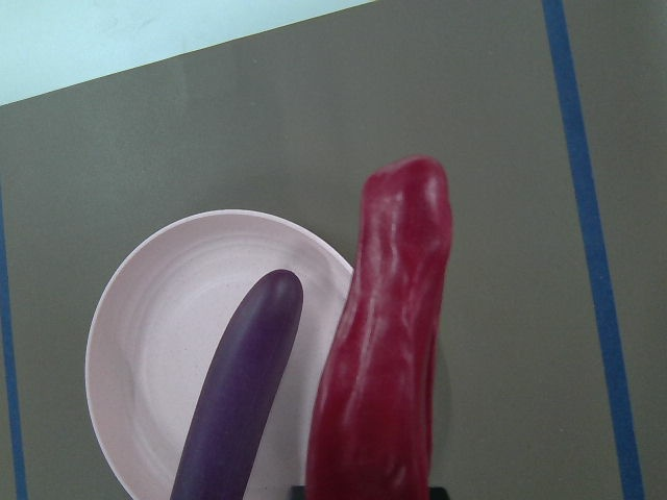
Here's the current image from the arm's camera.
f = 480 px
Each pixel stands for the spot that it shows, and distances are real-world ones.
[request] What distance is there between the point at column 153, row 267 and the point at column 48, row 398?
[reply] They're about 143 millimetres apart.
[request] Tell me the distance between the point at column 540, row 169 and the point at column 359, row 452.
[reply] roughly 196 millimetres
[request] Which one is farther, camera-wise: the point at column 624, row 339 or the point at column 153, row 267?
[reply] The point at column 153, row 267 is more distant.
[request] Quick one: the point at column 540, row 169 nearer the lens than the point at column 48, row 398?
[reply] Yep.
[request] How far from the camera would you say the point at column 545, row 267 is?
[reply] Estimated at 268 millimetres.
[request] In the actual world, the point at column 545, row 267 is how far from the point at column 624, row 339?
[reply] The distance is about 55 millimetres.
[request] Depth to the point at column 359, row 452, please.
[reply] Maybe 145 millimetres.
